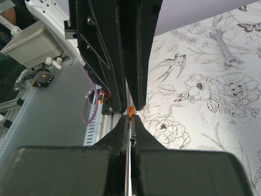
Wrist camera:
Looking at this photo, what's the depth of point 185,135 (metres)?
0.372 metres
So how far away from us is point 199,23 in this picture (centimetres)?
61.7 centimetres
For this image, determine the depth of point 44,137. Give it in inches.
21.1 inches
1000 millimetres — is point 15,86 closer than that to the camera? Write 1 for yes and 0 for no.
1
